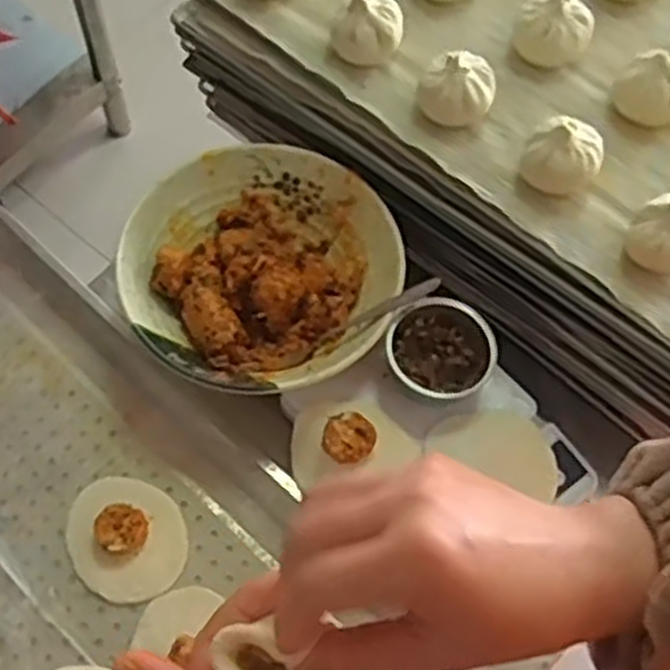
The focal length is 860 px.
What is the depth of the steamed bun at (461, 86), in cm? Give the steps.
Edges: (416, 90), (496, 90)
Real size ~ 5.9 cm
Apparent size = 496 - 416 = 80 px
Distance = focal length * real size / apparent size = 860 * 5.9 / 80 = 63.4 cm
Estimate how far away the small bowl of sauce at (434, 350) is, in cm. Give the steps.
Edges: (384, 350), (497, 350)
Real size ~ 8.7 cm
Apparent size = 497 - 384 = 113 px
Distance = focal length * real size / apparent size = 860 * 8.7 / 113 = 66.2 cm
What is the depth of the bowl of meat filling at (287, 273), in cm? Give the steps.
Edges: (113, 268), (405, 268)
Real size ~ 23.7 cm
Apparent size = 405 - 113 = 292 px
Distance = focal length * real size / apparent size = 860 * 23.7 / 292 = 69.8 cm
